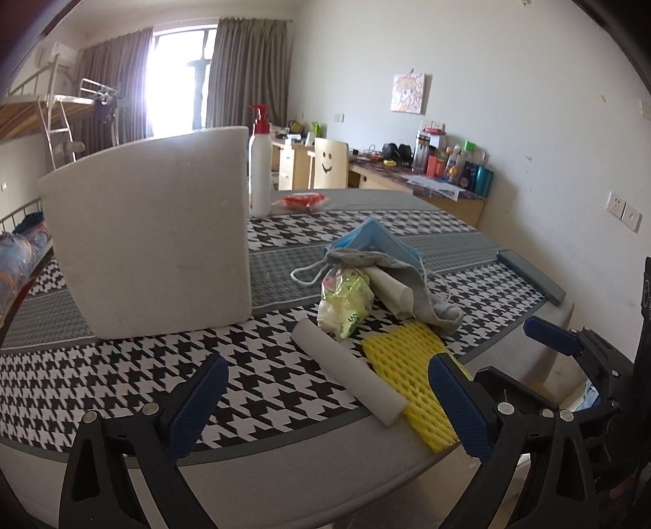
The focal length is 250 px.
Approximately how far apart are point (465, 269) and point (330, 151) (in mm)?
1047

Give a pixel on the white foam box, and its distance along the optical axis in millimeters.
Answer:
(154, 236), 138 millimeters

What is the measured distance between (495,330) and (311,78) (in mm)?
3207

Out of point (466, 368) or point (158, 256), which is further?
point (466, 368)

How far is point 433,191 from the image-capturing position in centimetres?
81.4

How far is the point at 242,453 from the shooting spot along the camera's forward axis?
12.2cm

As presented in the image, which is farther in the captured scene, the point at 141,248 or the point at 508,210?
the point at 508,210

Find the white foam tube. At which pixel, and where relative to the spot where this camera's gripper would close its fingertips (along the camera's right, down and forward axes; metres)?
(349, 372), offset (0.015, 0.027, 0.035)

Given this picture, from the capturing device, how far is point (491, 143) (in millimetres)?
902

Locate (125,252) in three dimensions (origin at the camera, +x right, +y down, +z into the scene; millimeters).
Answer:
(-143, -22, 133)

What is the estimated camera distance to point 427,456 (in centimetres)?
12.8

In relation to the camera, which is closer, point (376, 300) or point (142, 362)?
point (142, 362)

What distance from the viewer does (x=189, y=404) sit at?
0.227ft

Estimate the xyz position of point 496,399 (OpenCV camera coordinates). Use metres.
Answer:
(0.080, 0.055, 0.090)

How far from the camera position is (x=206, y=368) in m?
0.087

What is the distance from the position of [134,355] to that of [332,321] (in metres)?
0.179

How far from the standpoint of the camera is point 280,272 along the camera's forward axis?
0.287 m

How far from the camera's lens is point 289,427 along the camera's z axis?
5.62 inches

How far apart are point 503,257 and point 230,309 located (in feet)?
1.503
